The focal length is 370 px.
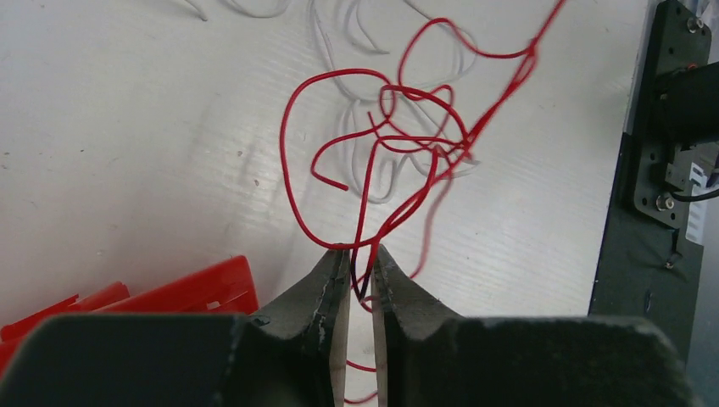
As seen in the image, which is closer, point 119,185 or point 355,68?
point 119,185

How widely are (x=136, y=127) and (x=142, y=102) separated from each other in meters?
0.01

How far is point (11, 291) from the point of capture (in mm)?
152

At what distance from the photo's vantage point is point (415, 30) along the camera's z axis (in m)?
0.23

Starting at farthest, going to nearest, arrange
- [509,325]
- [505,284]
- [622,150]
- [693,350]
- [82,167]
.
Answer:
[693,350] → [622,150] → [505,284] → [82,167] → [509,325]

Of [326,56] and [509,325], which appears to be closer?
[509,325]

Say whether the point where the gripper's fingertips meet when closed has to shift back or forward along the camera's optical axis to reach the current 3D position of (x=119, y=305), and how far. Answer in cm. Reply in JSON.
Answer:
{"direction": "back", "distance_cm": 4.0}

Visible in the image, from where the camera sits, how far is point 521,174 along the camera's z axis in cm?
25.7

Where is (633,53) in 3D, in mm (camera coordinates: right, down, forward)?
(227, -129, 307)

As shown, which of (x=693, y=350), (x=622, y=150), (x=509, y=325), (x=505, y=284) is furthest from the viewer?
(x=693, y=350)

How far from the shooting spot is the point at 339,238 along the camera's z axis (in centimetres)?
20.6

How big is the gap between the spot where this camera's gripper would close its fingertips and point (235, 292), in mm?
54

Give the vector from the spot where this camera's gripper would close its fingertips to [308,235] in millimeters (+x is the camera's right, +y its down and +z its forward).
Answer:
(-29, -3, 49)

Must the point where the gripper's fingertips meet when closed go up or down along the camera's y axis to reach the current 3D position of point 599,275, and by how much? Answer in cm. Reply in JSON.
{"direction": "down", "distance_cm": 3.5}

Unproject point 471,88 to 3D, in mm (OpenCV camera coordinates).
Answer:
(71, -78, 243)

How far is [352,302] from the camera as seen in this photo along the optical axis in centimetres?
20.9

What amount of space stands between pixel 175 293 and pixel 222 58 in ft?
0.40

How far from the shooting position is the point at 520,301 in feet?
0.83

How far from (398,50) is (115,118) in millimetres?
156

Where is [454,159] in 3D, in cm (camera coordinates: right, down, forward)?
(5.7, -3.0, 23.6)

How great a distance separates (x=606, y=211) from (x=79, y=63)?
1.150 feet

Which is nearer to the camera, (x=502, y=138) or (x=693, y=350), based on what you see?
(x=502, y=138)

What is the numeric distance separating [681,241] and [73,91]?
45.0cm

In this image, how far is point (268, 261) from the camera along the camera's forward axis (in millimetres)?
191

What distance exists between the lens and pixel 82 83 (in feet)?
0.54

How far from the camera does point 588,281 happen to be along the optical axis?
0.28 meters

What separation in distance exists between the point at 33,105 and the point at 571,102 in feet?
1.07
